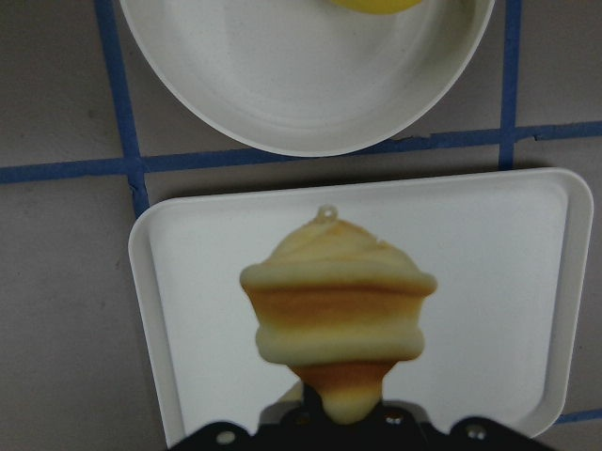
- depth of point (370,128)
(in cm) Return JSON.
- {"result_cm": 25.5}
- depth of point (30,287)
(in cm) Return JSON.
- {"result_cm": 28.6}
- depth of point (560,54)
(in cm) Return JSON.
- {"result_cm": 27.0}
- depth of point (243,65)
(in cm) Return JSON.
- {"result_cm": 25.3}
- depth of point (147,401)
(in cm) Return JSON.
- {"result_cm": 32.1}
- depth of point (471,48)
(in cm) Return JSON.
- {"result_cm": 23.9}
